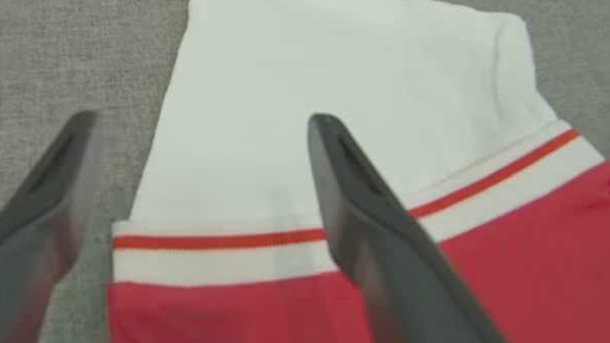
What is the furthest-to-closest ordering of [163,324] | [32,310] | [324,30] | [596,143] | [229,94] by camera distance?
[596,143], [324,30], [229,94], [163,324], [32,310]

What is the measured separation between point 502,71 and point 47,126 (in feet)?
0.526

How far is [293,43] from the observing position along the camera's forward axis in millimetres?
177

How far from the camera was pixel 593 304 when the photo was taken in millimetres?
178

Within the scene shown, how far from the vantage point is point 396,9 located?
0.196 m

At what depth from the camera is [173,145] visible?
0.486 ft

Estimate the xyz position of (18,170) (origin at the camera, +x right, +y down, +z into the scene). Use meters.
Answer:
(-0.080, 0.001, 0.130)

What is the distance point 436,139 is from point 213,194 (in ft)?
0.261

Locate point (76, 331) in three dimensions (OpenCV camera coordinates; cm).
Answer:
(-5.7, 4.1, 12.4)

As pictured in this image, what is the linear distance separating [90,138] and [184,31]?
3.43 inches

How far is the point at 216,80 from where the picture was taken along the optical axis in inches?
6.34

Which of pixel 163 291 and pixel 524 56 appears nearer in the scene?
pixel 163 291

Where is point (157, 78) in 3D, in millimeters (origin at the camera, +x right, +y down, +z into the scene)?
(-47, -30, 155)

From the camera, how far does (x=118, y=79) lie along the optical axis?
15.0 cm

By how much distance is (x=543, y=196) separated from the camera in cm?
18.3

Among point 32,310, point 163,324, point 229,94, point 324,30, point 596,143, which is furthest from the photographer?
point 596,143

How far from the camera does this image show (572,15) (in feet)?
0.775

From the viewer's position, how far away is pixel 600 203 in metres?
0.189

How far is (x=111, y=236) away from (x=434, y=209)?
9.8 cm

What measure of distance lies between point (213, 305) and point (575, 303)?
112 mm

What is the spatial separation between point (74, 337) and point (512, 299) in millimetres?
126

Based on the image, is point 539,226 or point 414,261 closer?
point 414,261
